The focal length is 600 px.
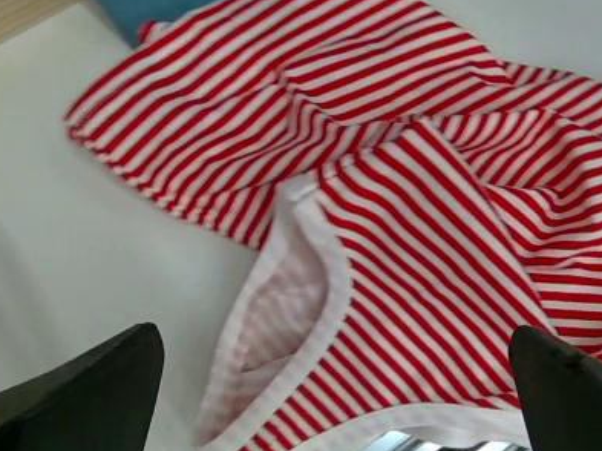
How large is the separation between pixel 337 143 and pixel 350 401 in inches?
5.36

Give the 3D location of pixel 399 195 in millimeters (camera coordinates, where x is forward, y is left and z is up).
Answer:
(276, -46, 14)

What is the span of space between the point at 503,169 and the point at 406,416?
144 mm

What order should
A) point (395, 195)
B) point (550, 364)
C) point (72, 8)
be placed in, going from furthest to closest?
point (72, 8) → point (395, 195) → point (550, 364)

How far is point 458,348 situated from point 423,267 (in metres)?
0.048

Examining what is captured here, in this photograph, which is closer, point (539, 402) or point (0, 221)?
point (539, 402)

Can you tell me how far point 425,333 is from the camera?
11.99 inches

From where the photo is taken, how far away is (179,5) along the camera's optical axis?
35.8 cm

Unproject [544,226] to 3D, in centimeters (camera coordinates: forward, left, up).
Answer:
(32.5, -13.6, 0.0)

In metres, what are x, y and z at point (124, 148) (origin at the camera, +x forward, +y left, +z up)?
(0.323, 0.091, 0.040)

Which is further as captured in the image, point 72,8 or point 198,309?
point 72,8

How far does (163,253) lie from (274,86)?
4.48 inches

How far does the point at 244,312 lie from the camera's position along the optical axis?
327 mm

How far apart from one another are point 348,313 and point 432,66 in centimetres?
15.4

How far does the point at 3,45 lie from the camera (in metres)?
0.371

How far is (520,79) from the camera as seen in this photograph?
0.367m

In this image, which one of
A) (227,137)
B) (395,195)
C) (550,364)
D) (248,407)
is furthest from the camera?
(227,137)

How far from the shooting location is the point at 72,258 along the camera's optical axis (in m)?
0.348

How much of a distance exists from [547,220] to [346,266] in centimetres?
11.9

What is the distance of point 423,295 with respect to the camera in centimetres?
30.0

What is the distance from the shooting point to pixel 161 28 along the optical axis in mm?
339

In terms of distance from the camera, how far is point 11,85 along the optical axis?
0.367 metres

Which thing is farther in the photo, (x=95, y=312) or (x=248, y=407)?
(x=95, y=312)
